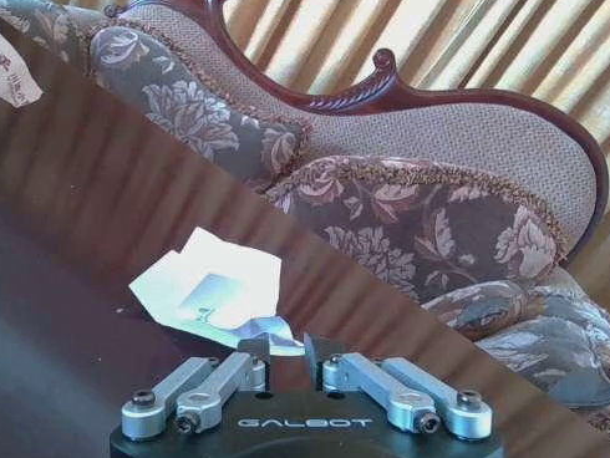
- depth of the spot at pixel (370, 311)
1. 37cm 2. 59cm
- 1
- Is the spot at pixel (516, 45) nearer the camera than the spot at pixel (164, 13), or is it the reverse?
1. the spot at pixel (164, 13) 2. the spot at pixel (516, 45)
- 1
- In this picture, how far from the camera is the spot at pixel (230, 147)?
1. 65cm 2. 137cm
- 2
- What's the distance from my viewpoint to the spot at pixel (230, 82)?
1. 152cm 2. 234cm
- 1
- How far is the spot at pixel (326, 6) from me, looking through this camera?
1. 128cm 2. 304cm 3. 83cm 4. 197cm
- 4
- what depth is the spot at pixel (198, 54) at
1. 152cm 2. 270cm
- 1
